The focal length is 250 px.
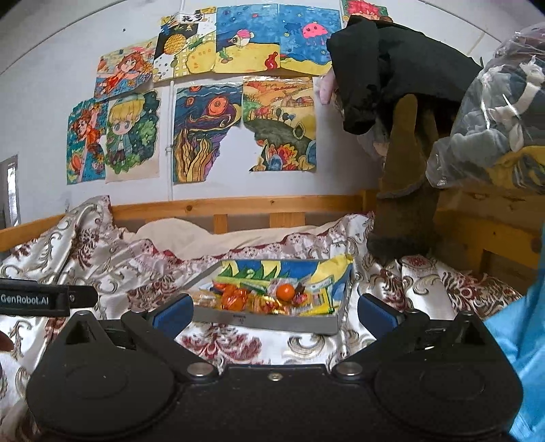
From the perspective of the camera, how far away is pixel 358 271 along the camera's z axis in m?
0.553

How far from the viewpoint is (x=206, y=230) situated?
2.726 ft

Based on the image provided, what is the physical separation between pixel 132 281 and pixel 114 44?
1.071 m

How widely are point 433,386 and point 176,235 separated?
0.839m

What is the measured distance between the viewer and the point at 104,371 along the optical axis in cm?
4.5

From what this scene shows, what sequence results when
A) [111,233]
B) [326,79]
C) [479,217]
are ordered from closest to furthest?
[479,217] → [326,79] → [111,233]

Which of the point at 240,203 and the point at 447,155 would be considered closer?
the point at 447,155

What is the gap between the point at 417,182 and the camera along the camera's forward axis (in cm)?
42.5

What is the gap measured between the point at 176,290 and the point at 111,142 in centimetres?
71.9

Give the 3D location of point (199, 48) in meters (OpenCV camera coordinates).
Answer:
(-0.297, -0.729, 0.768)

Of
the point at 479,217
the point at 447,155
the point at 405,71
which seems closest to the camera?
the point at 447,155

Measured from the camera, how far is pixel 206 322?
459 mm

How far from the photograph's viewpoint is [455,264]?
42.2cm

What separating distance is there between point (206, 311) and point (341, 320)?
245mm

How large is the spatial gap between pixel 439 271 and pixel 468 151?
21.8 centimetres

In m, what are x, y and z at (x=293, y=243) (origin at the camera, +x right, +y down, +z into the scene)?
(0.052, 0.027, 0.733)

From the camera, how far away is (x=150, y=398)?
0.040 metres

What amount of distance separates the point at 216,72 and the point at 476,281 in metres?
1.005

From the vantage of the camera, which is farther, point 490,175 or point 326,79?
point 326,79

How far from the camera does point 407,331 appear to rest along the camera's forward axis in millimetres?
72

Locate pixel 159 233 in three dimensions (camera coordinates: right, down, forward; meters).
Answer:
(-0.383, -0.003, 0.780)

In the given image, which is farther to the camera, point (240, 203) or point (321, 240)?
point (240, 203)

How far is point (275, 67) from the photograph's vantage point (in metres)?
0.802
